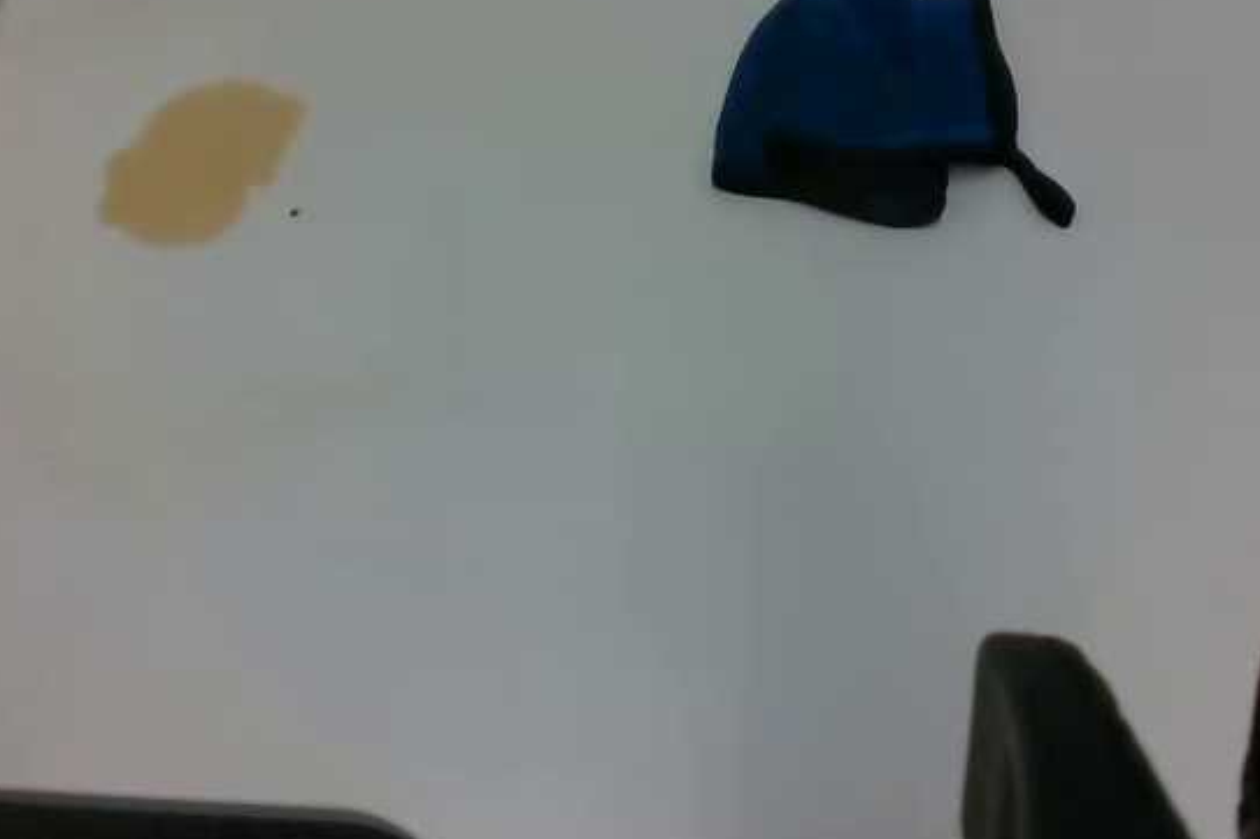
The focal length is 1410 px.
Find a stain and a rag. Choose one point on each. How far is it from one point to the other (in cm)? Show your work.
Stain: at (203, 161), depth ≈ 62.3 cm
Rag: at (868, 103), depth ≈ 60.9 cm
Offset across the image ≈ 29.0 cm
Depth offset = 62.3 - 60.9 = 1.4 cm
Straight-line distance = √(offset across the image² + depth offset²) = √(29.0² + 1.4²) = 29.0 cm
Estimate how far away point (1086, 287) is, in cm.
57.2
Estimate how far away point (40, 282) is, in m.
0.591
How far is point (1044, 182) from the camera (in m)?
0.599
